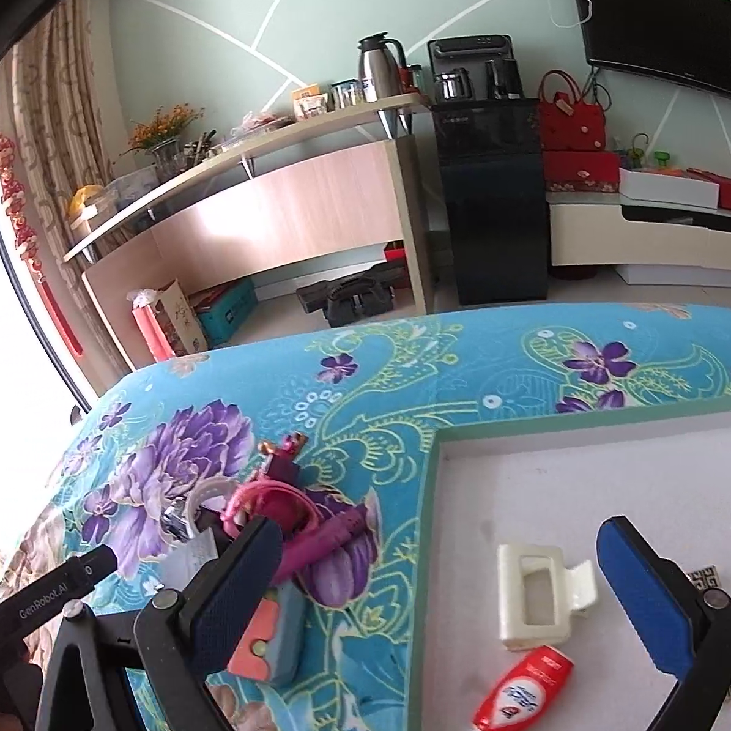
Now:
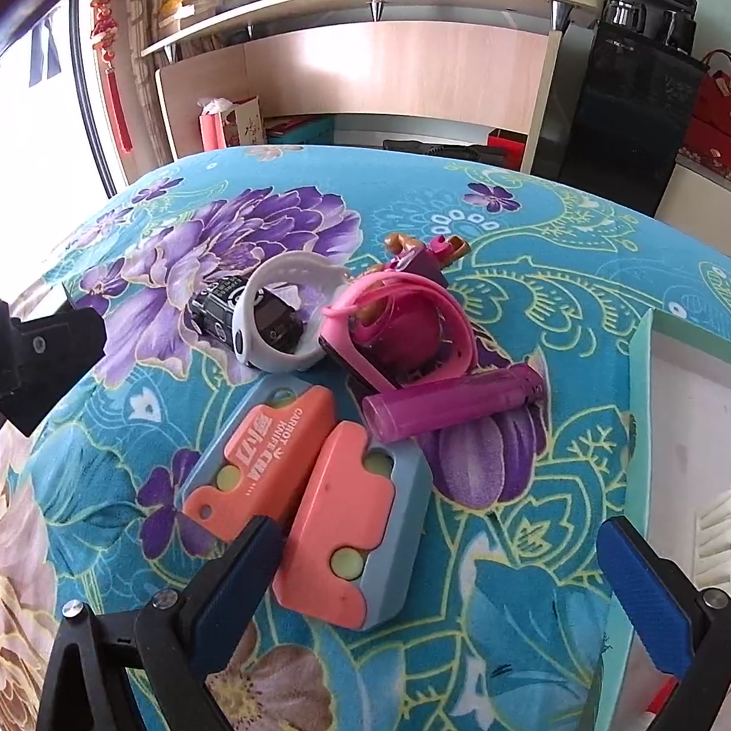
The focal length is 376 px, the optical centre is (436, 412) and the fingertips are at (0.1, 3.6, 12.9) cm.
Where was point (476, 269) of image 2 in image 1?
[326, 441]
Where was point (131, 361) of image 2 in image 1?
[137, 560]
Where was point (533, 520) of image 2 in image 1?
[372, 606]
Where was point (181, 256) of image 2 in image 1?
[147, 479]
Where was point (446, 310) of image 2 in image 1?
[292, 495]
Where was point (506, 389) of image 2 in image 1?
[336, 532]
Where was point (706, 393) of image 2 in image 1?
[516, 466]
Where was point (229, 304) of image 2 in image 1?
[183, 519]
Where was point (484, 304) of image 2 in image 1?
[333, 468]
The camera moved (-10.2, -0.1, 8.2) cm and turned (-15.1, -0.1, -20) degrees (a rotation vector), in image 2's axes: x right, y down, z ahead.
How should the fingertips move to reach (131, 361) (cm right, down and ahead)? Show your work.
Same point in image 1: (137, 560)
Lens distortion: too large to triangulate
Depth by eye ~ 15.8 cm
Right of the camera ~ -17.1 cm
Down from the camera ~ -2.8 cm
From the fingertips = (right, down, depth) - fingertips = (-17.1, -2.8, 15.8) - (0.1, 3.6, 12.9) = (-17.2, -6.4, 2.9) cm
Between the fingers? no
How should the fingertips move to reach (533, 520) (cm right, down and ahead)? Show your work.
Same point in image 1: (372, 606)
Lens distortion: too large to triangulate
Depth by eye ~ 13.7 cm
Right of the camera ~ 3.7 cm
Down from the camera ~ 4.2 cm
From the fingertips = (right, down, depth) - fingertips = (3.7, 4.2, 13.7) - (0.1, 3.6, 12.9) = (3.6, 0.6, 0.8) cm
Between the fingers? maybe
